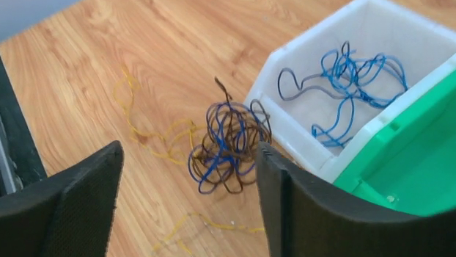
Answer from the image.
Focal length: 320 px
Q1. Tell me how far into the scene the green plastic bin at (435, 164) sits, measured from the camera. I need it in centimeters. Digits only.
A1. 29.6

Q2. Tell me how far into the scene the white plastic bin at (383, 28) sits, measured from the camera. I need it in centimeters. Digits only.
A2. 33.7

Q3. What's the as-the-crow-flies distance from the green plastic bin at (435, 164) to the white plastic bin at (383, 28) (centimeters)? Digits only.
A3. 14.7

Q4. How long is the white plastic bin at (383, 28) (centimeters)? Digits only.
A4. 18.8

